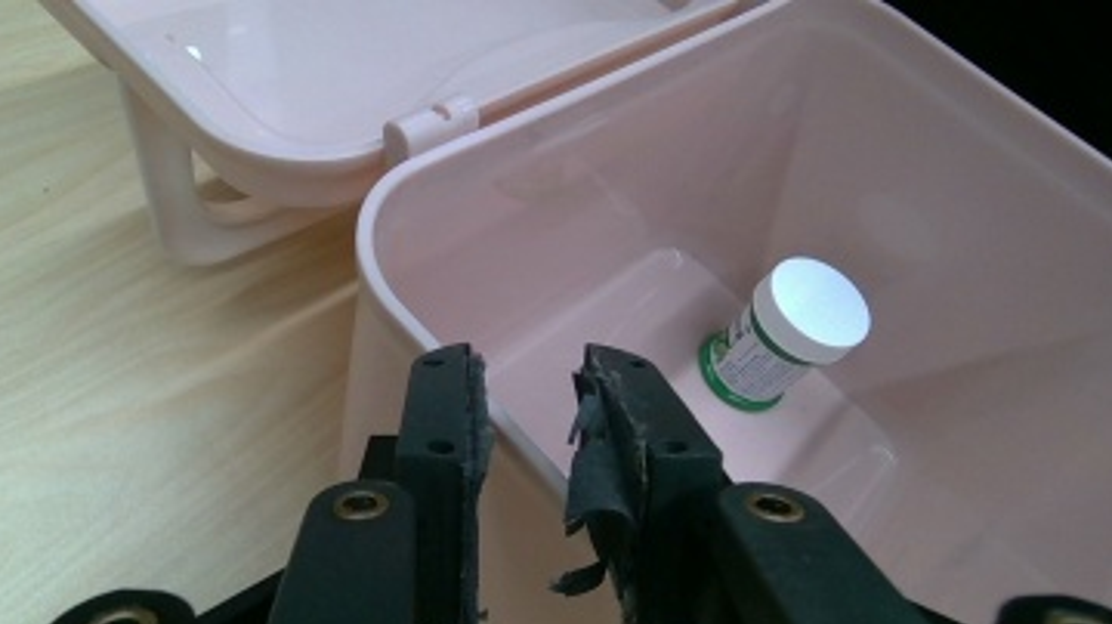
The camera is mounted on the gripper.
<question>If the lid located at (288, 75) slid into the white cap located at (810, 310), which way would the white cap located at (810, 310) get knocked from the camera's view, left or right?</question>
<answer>right</answer>
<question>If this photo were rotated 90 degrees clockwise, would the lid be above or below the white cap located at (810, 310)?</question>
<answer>above</answer>
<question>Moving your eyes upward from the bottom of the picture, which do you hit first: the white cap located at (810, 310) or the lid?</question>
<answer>the white cap</answer>
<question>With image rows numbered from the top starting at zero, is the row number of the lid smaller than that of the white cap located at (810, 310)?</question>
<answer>yes</answer>
